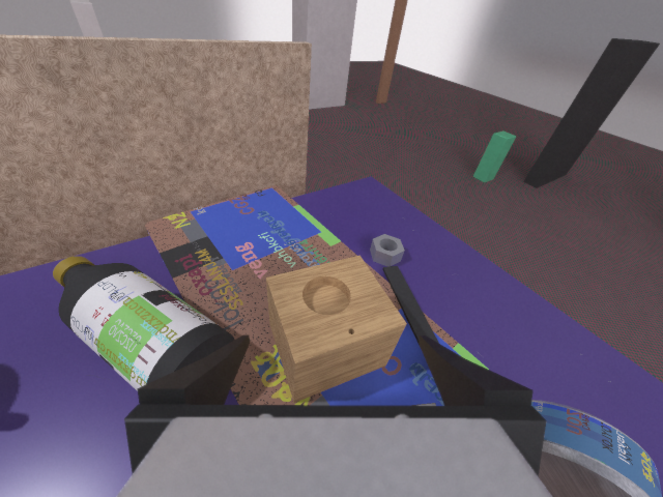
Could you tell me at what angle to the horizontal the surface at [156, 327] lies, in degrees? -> 3
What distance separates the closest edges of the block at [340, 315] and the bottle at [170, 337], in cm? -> 3.5
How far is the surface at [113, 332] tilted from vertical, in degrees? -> 53
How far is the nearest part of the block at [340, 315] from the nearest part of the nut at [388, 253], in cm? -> 7.9
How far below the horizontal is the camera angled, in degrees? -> 42
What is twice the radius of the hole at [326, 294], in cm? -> 4.0
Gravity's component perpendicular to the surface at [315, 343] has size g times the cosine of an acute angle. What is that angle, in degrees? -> 0
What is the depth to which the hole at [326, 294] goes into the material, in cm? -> 1.2
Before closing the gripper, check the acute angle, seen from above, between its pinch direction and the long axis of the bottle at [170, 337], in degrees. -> 31
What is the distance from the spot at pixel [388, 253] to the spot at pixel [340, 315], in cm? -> 16.5
